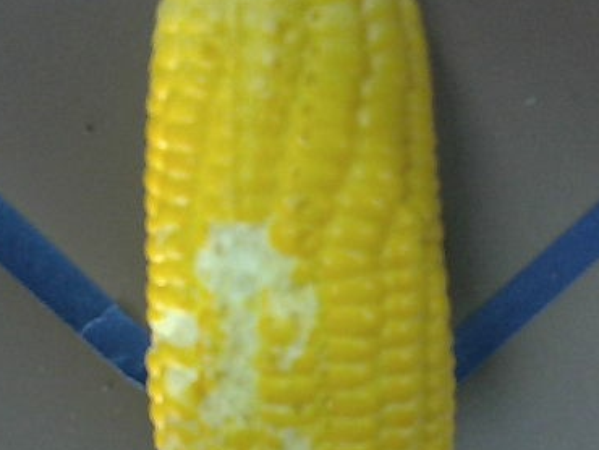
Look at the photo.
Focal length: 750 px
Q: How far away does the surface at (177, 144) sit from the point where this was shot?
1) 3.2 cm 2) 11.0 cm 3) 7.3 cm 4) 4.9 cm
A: 2) 11.0 cm
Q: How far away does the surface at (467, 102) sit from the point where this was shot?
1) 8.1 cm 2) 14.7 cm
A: 2) 14.7 cm
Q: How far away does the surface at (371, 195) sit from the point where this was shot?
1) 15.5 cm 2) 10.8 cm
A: 2) 10.8 cm
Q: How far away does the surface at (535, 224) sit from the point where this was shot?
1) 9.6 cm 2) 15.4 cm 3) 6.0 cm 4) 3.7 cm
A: 2) 15.4 cm
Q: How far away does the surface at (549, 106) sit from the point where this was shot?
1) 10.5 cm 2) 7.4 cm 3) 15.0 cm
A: 3) 15.0 cm
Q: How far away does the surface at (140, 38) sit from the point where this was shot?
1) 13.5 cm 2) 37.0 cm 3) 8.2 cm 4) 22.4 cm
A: 1) 13.5 cm
